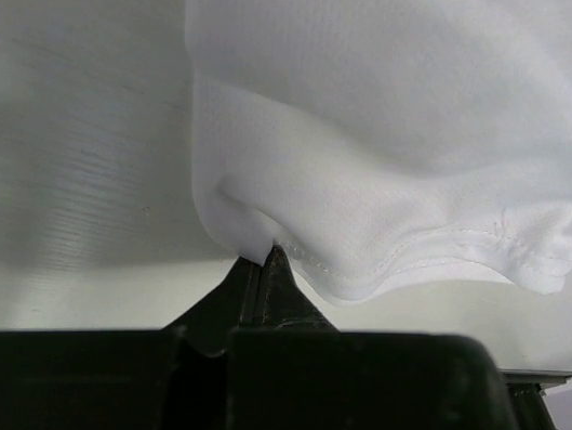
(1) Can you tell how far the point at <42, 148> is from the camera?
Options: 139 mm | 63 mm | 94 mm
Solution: 94 mm
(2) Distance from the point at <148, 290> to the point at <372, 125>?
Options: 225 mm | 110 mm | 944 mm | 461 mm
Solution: 110 mm
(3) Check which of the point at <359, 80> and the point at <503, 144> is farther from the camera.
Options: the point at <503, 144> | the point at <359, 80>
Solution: the point at <503, 144>
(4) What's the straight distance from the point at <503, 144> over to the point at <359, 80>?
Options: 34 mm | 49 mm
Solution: 49 mm
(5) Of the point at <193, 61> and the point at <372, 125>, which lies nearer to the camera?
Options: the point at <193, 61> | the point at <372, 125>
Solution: the point at <193, 61>
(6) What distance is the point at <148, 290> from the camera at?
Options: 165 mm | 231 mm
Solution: 165 mm
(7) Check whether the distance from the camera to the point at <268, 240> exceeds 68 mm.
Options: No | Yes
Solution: Yes
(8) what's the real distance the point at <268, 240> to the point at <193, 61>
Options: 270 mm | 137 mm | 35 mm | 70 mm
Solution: 70 mm
